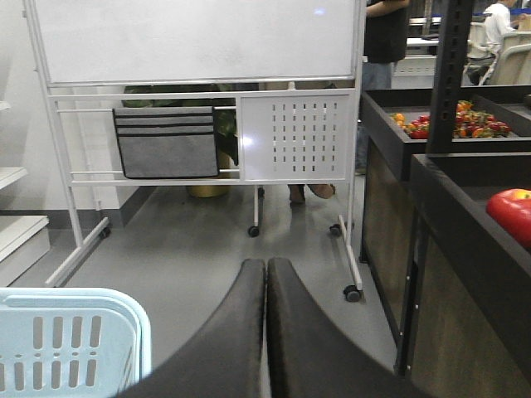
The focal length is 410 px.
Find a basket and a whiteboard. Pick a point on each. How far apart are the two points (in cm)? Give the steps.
Basket: at (75, 342), depth ≈ 38.0 cm
Whiteboard: at (94, 41), depth ≈ 153.0 cm
Difference across the image ≈ 81.8 cm
Depth difference = 153.0 - 38.0 = 115.0 cm
Distance = sqrt(difference across the image^2 + depth difference^2) = sqrt(81.8^2 + 115.0^2) = 141.1 cm
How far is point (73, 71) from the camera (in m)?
1.578
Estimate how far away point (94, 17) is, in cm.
149.8
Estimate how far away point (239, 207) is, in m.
2.412
